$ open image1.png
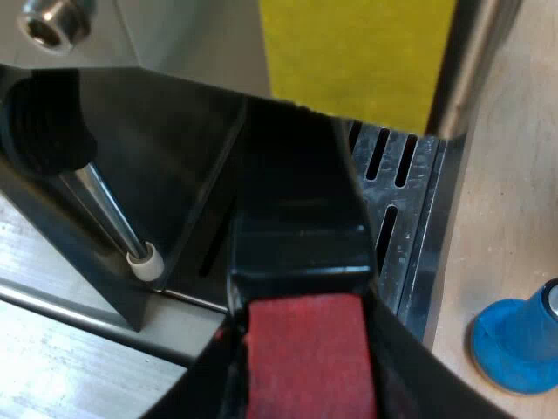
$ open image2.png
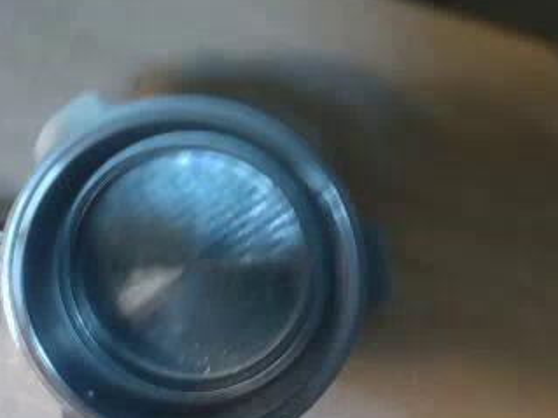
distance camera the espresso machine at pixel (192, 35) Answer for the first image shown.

8.3 cm

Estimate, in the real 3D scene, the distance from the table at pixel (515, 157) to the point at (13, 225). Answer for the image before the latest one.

30.6 cm

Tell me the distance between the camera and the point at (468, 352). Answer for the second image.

20.5 cm

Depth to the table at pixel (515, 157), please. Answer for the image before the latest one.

35.3 cm

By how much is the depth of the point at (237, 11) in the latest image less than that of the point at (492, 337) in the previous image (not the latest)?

7.3 cm

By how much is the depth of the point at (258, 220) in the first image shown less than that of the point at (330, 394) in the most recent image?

11.7 cm

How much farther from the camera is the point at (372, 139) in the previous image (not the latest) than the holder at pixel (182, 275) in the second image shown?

11.1 cm

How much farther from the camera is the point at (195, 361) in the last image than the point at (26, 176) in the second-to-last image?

3.1 cm

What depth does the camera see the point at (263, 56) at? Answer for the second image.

20.3 cm

